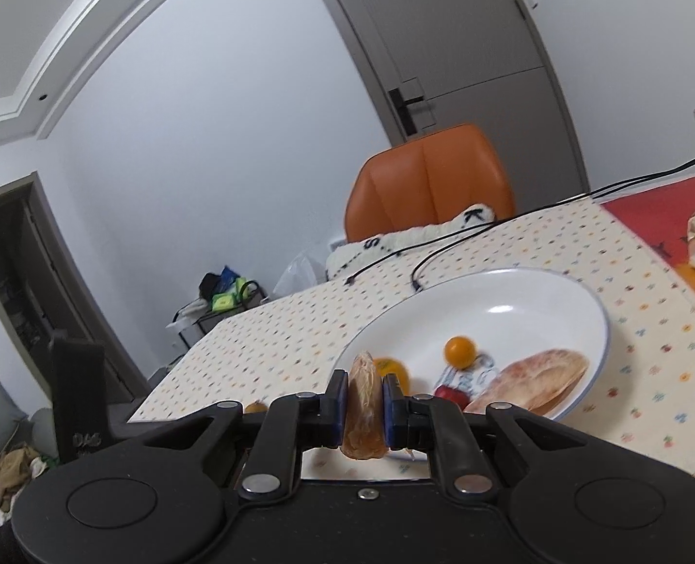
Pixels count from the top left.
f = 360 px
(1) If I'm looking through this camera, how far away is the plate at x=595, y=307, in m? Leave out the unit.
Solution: 0.199
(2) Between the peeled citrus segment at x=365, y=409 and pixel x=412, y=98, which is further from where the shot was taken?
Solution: pixel x=412, y=98
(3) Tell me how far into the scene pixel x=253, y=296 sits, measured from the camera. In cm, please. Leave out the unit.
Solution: 198.2
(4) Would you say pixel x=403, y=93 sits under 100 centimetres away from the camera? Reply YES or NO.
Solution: NO
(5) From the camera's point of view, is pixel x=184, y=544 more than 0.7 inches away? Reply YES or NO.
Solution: YES
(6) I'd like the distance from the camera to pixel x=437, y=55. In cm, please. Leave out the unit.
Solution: 137.4
